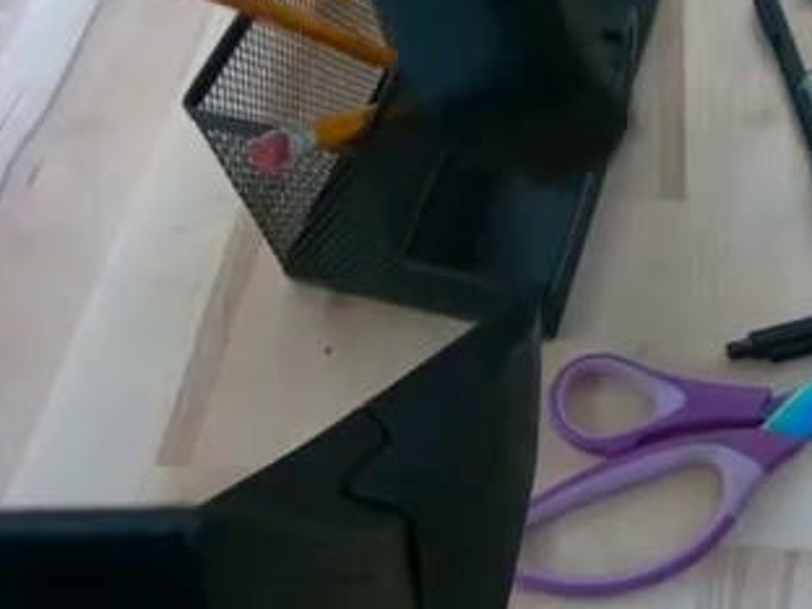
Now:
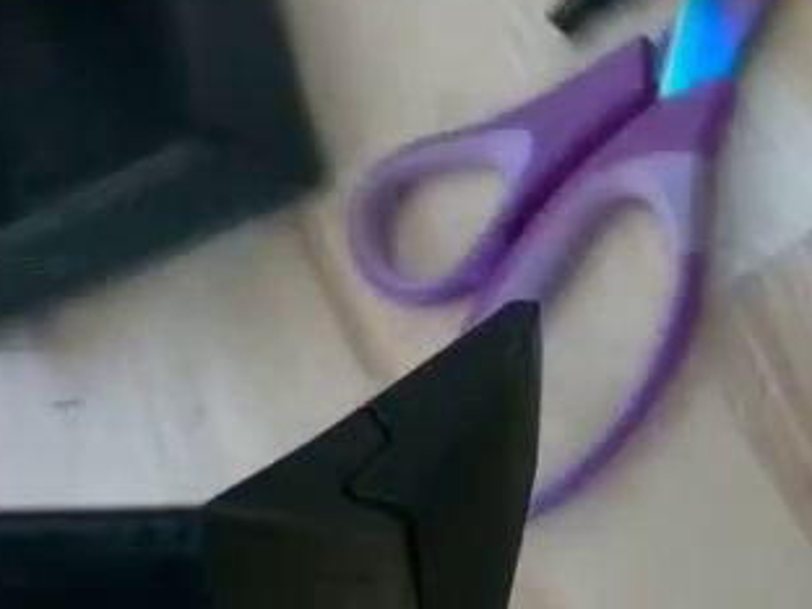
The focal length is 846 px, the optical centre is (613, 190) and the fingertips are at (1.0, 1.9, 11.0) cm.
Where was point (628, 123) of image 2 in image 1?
[736, 429]
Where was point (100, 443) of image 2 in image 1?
[334, 384]
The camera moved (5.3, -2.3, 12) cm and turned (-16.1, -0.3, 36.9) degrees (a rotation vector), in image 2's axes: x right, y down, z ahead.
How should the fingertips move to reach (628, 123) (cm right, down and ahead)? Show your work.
Same point in image 1: (736, 429)
Lens distortion: small
Without the rotation = (736, 429) rotated by (16.1, 0.3, -36.9) degrees = (780, 82)
Parallax in x = 780 - 628 = 152 px
Pixels from centre = 780 - 613 = 167 px
Depth = (focal length * move right - pixels from centre * move ahead) / parallax = (846 * 5.3 - 167 * 12) / 152 = (4483.8 - 2004) / 152 = 2479.8 / 152 = 16.3 cm
Right of the camera = (x - centre x) * depth / focal length = (628 - 613) * 16.3 / 846 = 0.3 cm
Down from the camera = (y - centre y) * depth / focal length = (123 - 190) * 16.3 / 846 = -1.3 cm
From the fingertips = (right, down, depth) - fingertips = (0.3, -1.3, 16.3) - (1.0, 1.9, 11.0) = (-0.7, -3.2, 5.3) cm
Is that point where the fingertips would close? no
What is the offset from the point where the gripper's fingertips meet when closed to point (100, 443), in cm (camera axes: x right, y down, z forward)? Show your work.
Same point in image 1: (334, 384)
Lens distortion: small
Without the rotation = (334, 384) rotated by (16.1, 0.3, -36.9) degrees = (444, 279)
Parallax in x = 444 - 100 = 344 px
Pixels from centre = 444 - 613 = -169 px
Depth = (focal length * move right - pixels from centre * move ahead) / parallax = (846 * 5.3 - (-169) * 12) / 344 = (4483.8 - (-2028)) / 344 = 6511.8 / 344 = 18.9 cm
Right of the camera = (x - centre x) * depth / focal length = (100 - 613) * 18.9 / 846 = -11.5 cm
Down from the camera = (y - centre y) * depth / focal length = (443 - 190) * 18.9 / 846 = 5.7 cm
From the fingertips = (right, down, depth) - fingertips = (-11.5, 5.7, 18.9) - (1.0, 1.9, 11.0) = (-12.5, 3.8, 7.9) cm
Is that point where the fingertips would close? no
